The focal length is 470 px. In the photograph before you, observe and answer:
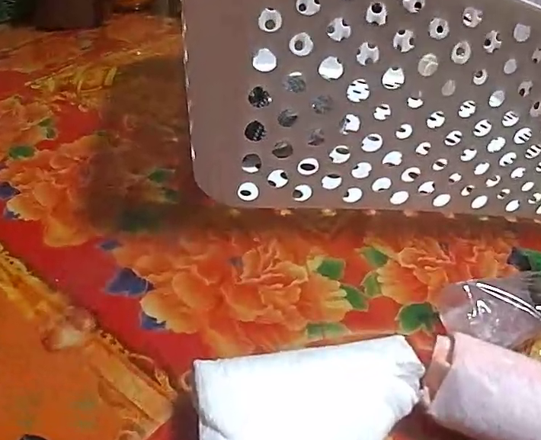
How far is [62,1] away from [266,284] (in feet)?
1.296

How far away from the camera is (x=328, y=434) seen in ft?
0.374

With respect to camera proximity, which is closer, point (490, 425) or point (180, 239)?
point (490, 425)

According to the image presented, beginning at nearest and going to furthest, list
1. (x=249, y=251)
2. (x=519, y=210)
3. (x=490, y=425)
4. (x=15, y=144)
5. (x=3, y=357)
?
(x=490, y=425) → (x=3, y=357) → (x=249, y=251) → (x=519, y=210) → (x=15, y=144)

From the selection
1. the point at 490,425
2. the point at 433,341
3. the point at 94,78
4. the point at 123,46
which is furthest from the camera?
the point at 123,46

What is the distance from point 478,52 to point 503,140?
5.0 centimetres

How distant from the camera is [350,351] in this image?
0.449ft

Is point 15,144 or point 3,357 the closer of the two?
point 3,357

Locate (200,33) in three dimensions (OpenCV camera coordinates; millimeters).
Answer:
(-23, -65, 154)

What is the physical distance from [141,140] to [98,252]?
0.093 meters

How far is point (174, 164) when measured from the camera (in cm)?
24.7

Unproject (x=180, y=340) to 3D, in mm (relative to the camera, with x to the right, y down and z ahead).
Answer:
(-32, 42, 162)

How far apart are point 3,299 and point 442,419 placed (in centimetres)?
16.9

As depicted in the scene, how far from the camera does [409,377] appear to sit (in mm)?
134

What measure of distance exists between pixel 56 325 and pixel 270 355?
84mm

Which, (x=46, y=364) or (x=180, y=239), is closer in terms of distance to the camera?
(x=46, y=364)

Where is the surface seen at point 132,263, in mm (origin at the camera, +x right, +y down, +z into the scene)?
(-57, 17, 188)

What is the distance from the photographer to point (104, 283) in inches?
7.01

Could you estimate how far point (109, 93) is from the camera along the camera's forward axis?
310mm

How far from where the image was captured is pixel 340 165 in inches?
7.52

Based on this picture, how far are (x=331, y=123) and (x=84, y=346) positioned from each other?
122 mm

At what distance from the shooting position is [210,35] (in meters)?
0.152

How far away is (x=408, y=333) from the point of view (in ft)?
0.581
